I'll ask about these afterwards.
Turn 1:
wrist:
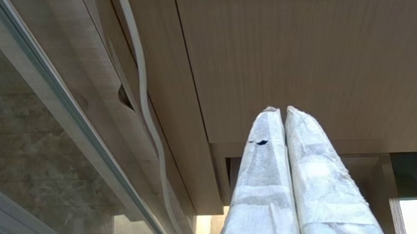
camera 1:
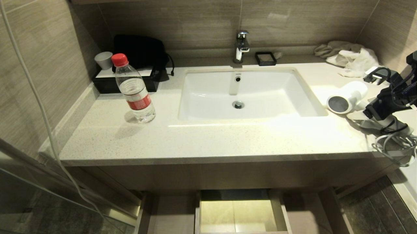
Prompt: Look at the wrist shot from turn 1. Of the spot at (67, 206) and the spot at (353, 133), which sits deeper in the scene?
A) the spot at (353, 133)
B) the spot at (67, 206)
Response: A

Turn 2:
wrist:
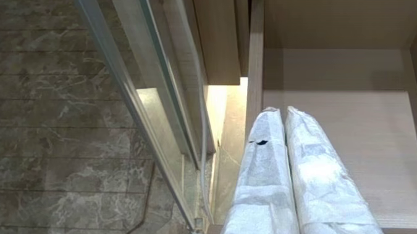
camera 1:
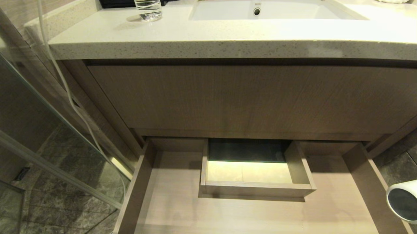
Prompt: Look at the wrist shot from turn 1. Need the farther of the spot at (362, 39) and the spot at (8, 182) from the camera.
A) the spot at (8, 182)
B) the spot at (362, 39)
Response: B

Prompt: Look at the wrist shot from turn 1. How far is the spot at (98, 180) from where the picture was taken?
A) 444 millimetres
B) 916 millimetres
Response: A

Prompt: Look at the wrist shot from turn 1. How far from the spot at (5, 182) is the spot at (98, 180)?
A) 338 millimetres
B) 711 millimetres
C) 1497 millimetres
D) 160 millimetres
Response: D

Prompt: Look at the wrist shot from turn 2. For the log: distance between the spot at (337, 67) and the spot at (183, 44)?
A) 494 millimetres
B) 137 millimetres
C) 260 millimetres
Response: C

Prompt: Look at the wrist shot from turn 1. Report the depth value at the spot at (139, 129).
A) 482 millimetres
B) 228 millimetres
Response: A

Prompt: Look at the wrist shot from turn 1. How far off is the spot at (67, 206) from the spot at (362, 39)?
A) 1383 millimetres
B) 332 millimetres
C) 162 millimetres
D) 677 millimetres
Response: B

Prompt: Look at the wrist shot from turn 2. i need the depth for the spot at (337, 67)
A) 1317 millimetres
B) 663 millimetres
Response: B

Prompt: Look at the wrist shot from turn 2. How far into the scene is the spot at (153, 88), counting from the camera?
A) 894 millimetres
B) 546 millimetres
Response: B

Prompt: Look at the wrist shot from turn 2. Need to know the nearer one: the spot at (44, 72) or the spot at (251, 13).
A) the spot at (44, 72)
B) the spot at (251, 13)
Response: B

